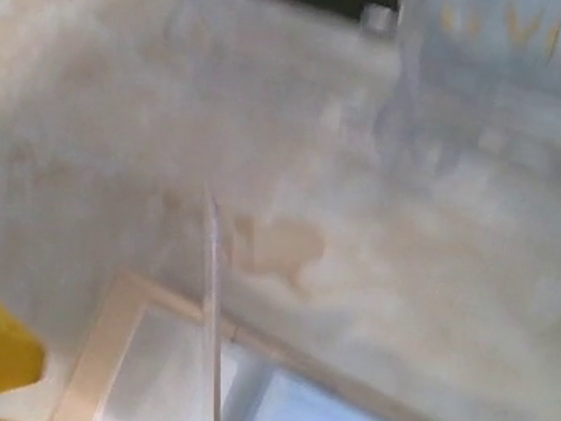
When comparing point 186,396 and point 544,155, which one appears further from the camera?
point 186,396

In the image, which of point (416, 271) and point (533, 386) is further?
point (416, 271)

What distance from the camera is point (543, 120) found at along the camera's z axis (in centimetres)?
23.1

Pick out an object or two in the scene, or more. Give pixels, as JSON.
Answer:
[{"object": "pale credit card", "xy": [213, 303]}]

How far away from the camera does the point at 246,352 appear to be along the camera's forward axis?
0.24 meters

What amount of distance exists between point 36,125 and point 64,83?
0.083 ft

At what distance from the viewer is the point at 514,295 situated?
21.8 centimetres

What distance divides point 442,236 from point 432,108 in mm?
48

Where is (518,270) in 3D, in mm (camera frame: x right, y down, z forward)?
(75, 19, 220)

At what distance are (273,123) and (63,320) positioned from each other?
124 mm

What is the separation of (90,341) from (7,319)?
0.06 metres

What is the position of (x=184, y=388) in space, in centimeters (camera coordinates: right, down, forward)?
(-3.7, 6.8, 25.0)

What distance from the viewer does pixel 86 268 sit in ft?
0.93

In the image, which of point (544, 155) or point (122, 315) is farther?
point (122, 315)

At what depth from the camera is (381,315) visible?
0.23 metres

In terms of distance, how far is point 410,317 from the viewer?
0.23 meters

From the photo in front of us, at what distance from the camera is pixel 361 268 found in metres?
0.24

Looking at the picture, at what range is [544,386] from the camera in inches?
8.18
